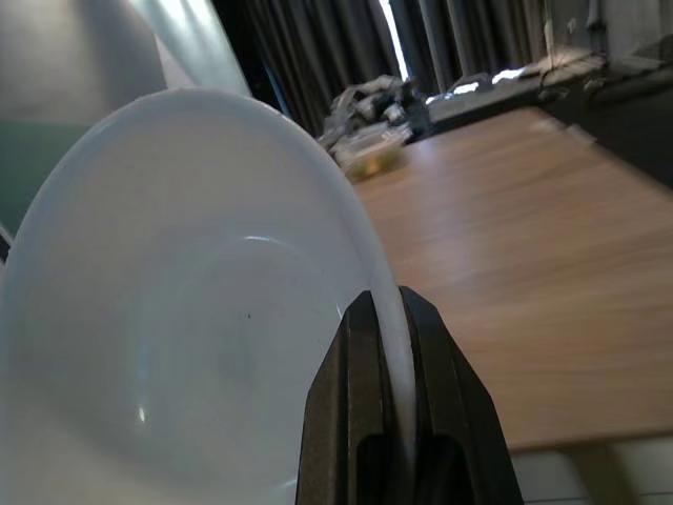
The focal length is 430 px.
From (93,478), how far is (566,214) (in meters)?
0.405

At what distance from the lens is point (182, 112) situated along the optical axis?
0.353 feet

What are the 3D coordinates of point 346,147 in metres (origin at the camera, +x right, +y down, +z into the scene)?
(0.019, -0.180, 0.785)

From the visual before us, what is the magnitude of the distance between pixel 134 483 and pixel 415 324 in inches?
4.49

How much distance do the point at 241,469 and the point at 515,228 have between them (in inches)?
13.85

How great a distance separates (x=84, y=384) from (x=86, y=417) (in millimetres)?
10

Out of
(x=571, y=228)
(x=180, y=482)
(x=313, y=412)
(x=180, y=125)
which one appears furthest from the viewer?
(x=571, y=228)

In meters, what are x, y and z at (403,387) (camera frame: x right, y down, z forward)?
(0.011, 0.023, 0.071)

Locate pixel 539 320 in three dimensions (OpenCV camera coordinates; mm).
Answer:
(137, 50, 285)

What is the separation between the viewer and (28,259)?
0.445 ft

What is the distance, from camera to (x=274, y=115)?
87 millimetres

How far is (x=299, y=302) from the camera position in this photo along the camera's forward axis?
0.126 meters

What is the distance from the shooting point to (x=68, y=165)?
0.129 m

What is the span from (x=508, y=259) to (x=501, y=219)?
0.081 metres

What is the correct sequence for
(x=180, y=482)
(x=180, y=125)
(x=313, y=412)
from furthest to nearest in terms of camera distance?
(x=180, y=482) → (x=180, y=125) → (x=313, y=412)

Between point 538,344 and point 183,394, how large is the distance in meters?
0.218

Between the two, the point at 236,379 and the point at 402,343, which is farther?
the point at 236,379

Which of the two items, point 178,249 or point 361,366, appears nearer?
point 361,366

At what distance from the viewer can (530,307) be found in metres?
0.300

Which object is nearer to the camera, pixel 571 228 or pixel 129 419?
pixel 129 419

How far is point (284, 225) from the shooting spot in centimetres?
12.5

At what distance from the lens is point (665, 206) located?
1.141 ft

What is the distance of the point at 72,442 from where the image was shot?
0.448 ft
